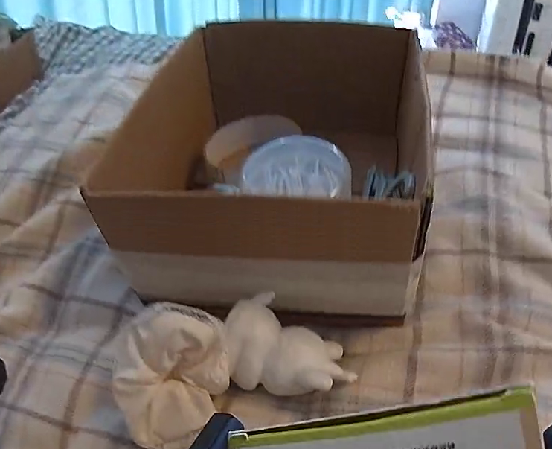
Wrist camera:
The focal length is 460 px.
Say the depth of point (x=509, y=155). 36.9 cm
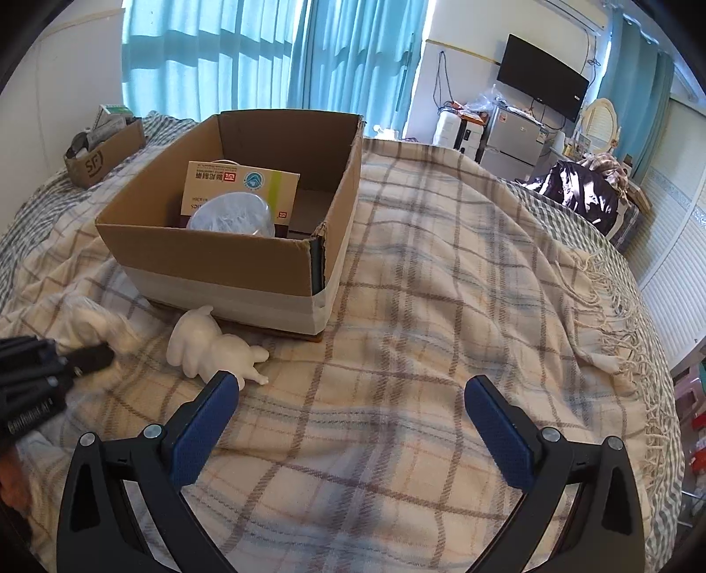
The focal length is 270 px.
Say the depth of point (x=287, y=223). 23.8 cm
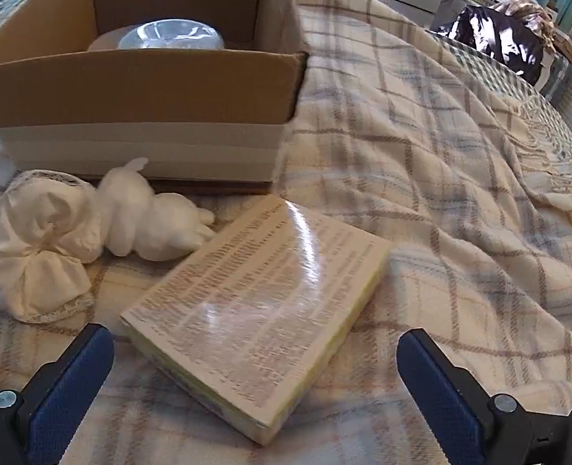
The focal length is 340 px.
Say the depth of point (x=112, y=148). 16.6 cm
